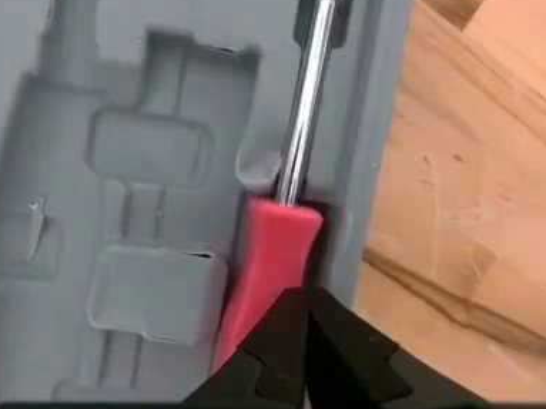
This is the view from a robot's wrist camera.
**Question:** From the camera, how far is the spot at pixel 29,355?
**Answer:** About 0.115 m

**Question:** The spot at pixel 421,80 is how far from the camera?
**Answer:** About 0.135 m

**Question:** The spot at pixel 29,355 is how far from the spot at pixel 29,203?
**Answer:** About 0.039 m

